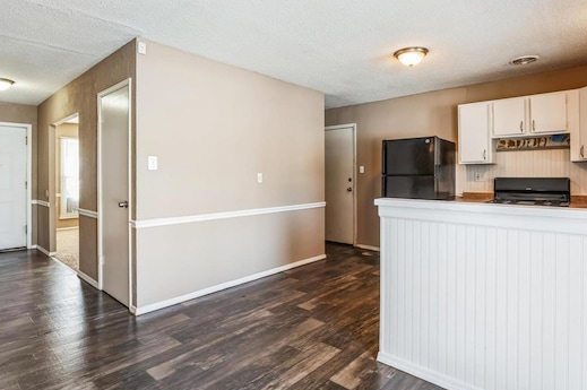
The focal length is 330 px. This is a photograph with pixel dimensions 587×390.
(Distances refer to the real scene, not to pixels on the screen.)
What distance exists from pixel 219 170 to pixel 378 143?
278cm

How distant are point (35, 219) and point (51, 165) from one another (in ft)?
3.59

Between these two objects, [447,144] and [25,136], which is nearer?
[447,144]

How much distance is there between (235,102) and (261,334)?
7.75ft

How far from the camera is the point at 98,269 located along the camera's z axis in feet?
12.1

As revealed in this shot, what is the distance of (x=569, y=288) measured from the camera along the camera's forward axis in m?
1.55

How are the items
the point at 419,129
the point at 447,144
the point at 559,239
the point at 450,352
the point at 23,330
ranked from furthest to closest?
the point at 419,129, the point at 447,144, the point at 23,330, the point at 450,352, the point at 559,239

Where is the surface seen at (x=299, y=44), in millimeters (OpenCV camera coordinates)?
(56, -1390, 3002)

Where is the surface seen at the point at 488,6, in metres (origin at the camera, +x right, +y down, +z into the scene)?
(1.38, -1.34, 2.24)

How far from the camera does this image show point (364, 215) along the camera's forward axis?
216 inches

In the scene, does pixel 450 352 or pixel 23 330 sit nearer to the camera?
pixel 450 352

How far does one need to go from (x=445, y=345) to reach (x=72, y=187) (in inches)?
318

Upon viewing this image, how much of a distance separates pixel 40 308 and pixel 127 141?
5.71ft

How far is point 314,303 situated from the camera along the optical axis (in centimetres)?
324

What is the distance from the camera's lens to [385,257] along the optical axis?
2.20m

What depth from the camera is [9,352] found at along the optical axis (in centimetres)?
247

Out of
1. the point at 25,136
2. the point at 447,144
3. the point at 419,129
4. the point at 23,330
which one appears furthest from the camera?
the point at 25,136

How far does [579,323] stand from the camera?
1533 mm

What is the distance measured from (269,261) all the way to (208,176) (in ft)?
4.47

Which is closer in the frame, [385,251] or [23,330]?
[385,251]

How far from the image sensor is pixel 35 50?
3211 mm

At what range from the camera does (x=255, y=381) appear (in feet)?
6.82

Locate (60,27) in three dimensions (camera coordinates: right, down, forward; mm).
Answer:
(-1858, -1343, 2680)
